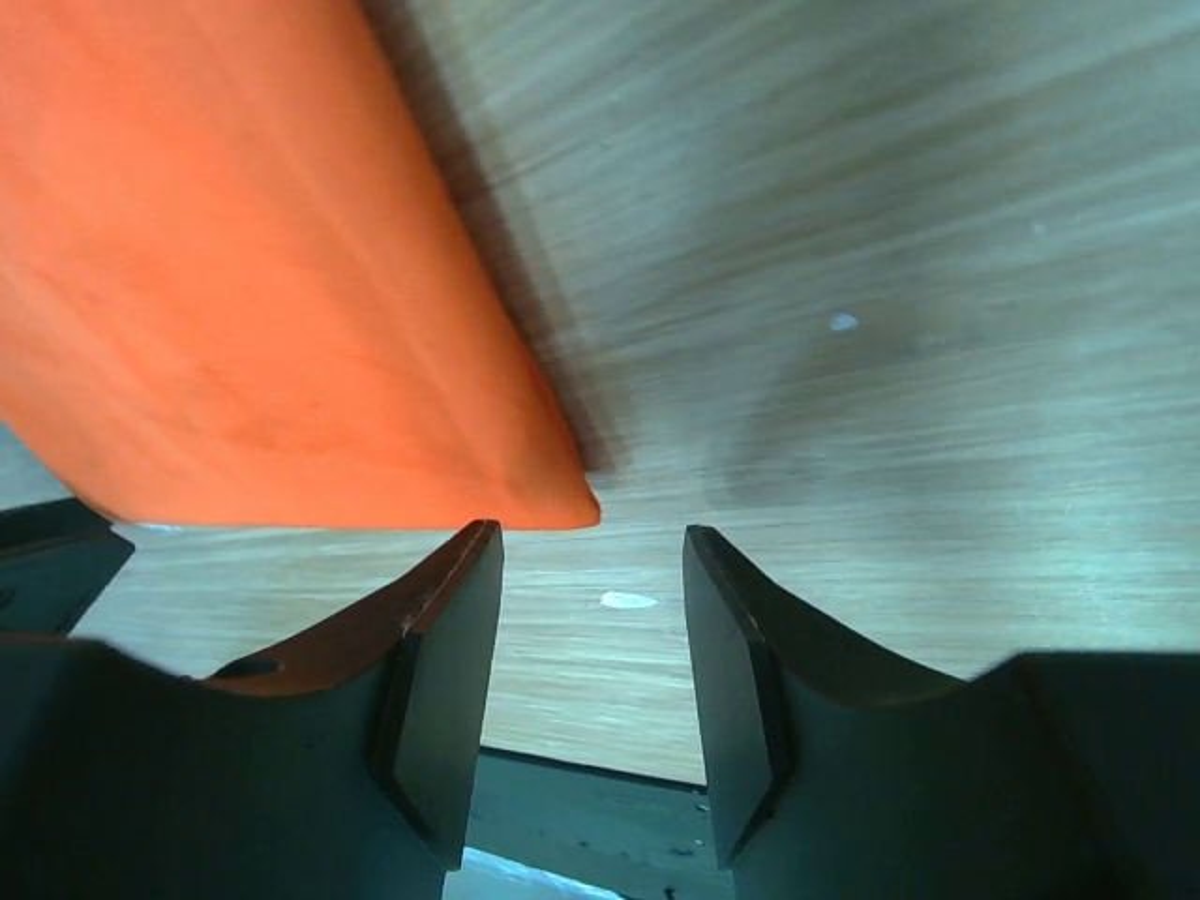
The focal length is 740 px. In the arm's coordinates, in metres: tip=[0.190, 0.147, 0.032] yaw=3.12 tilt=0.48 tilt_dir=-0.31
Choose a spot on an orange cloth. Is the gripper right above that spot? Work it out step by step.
Orange cloth: at (255, 329)
Spot straight below the gripper: (630, 476)
Gap right in the picture: about -0.088 m
Gap up in the picture: about 0.020 m
Picture right, in the arm's axes = (cos(yaw), sin(yaw)) = (cos(3.12), sin(3.12)) = (-1.000, 0.022)
Picture up, in the arm's axes = (-sin(yaw), cos(yaw)) = (-0.022, -1.000)
Move = gap right * picture right + gap up * picture up = -0.088 * (-1.000, 0.022) + 0.020 * (-0.022, -1.000) = (0.088, -0.022) m
New position = tip + move = (0.190, 0.147) + (0.088, -0.022) = (0.278, 0.125) m
Distance to move = sqrt(0.088^2 + (-0.022)^2) = 0.091 m
Lined up (within 0.02 m)? 0.091 >= 0.02, so no
